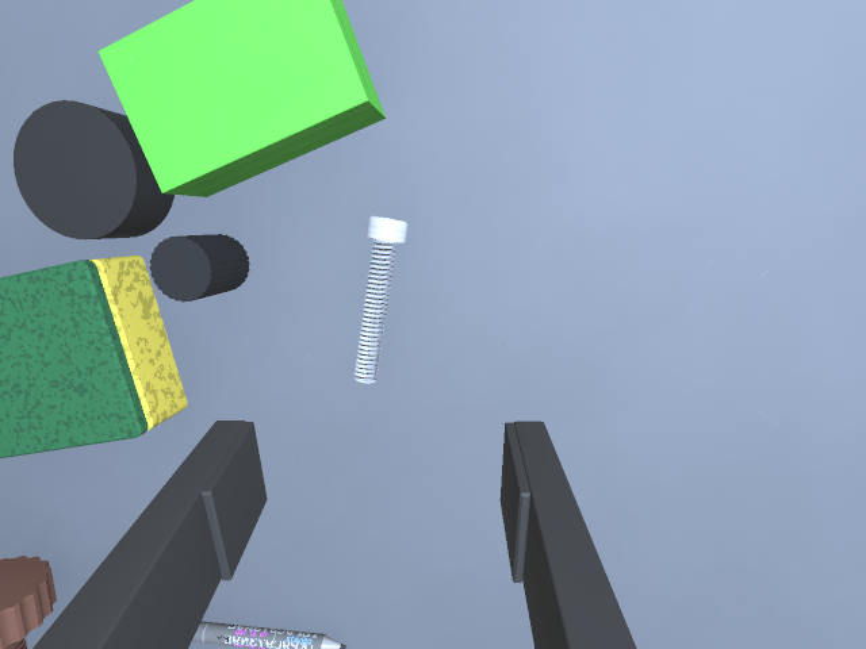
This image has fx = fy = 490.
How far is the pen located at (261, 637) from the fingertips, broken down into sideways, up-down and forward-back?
76 mm to the left, 180 mm down and 92 mm forward to get there.
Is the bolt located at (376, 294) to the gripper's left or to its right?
For the bolt located at (376, 294), it's left.
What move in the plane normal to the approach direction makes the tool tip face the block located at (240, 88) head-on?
Adjust 58 mm to the left and 63 mm up.
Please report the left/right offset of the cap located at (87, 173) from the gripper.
123 mm to the left or so.
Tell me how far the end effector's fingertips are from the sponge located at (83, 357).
approx 166 mm
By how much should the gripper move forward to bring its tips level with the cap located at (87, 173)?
Roughly 123 mm ahead of the tips.
